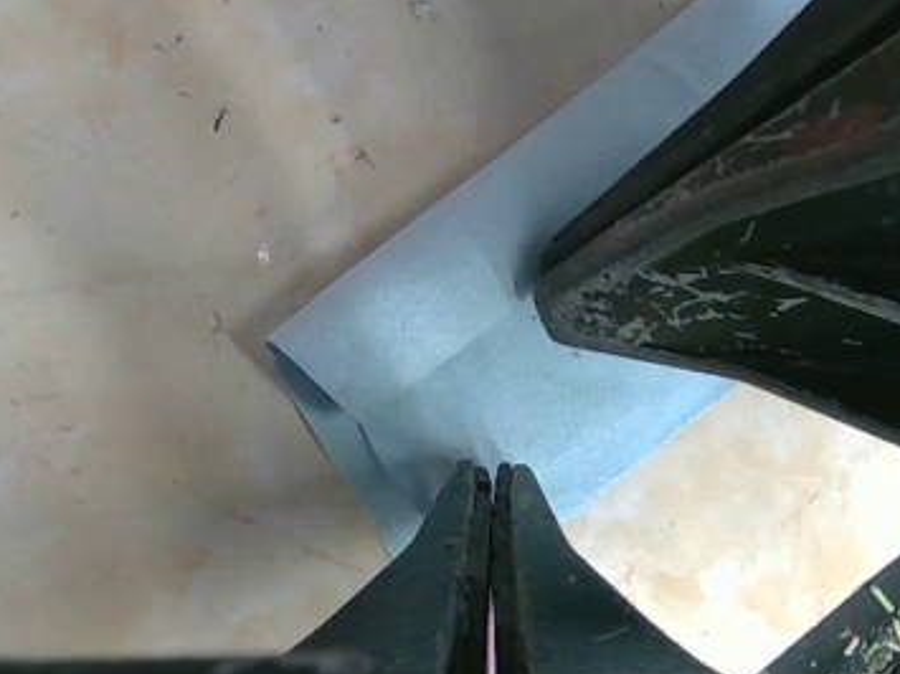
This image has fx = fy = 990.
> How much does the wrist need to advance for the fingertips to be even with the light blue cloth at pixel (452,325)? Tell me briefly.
Around 15mm to go.
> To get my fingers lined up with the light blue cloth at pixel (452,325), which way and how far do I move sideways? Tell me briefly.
From here, 6mm left.
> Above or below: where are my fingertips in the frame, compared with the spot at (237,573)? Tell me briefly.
In the frame, the fingertips are above the spot at (237,573).
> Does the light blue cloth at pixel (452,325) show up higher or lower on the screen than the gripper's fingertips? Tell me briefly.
The light blue cloth at pixel (452,325) is higher in the image.
